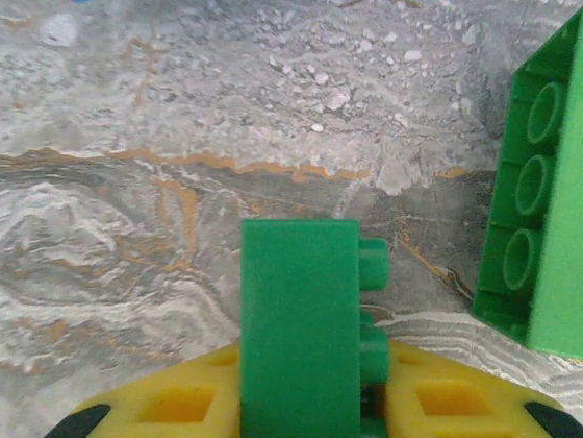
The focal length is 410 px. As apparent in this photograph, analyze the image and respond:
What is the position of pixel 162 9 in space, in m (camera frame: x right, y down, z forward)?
(-0.036, -0.059, 0.114)

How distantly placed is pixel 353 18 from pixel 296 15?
1.6cm

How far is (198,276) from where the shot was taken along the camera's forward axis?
10.9 centimetres

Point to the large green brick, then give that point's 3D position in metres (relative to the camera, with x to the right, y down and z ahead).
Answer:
[574,188], at (0.050, -0.005, 0.069)

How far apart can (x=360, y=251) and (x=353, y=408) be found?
1.02 inches

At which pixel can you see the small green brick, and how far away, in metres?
(298,334), 0.067 metres

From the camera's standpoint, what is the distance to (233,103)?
0.110 meters

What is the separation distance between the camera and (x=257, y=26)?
111mm

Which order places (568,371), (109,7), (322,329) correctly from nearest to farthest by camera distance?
(322,329) → (568,371) → (109,7)

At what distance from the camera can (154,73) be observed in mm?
113

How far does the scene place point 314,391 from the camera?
0.066 m

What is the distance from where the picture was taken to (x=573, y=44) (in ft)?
0.248

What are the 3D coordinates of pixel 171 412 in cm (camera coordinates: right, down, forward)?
(-2.1, 3.4, 7.3)

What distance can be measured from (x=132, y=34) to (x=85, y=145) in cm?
3.4

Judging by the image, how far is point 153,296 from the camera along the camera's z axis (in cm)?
11.0

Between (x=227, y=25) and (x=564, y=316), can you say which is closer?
(x=564, y=316)

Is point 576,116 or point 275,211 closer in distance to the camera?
point 576,116

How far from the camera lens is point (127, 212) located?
0.368ft

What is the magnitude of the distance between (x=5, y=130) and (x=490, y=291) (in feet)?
0.449
